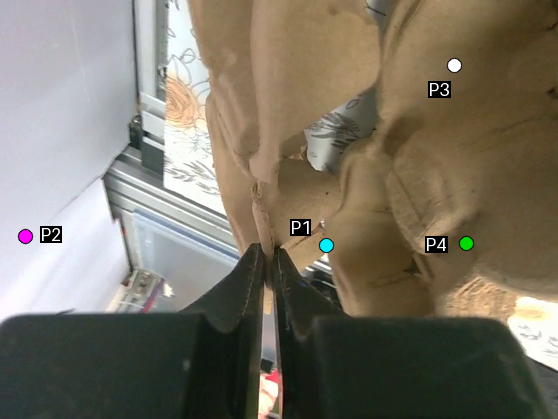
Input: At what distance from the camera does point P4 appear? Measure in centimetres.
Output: About 10.2 centimeters.
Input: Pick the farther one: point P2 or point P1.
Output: Point P2.
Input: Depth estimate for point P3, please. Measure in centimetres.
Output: About 11.5 centimeters.
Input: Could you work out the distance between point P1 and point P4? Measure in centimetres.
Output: About 10.2 centimeters.
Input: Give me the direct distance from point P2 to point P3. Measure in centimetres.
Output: About 26.7 centimeters.
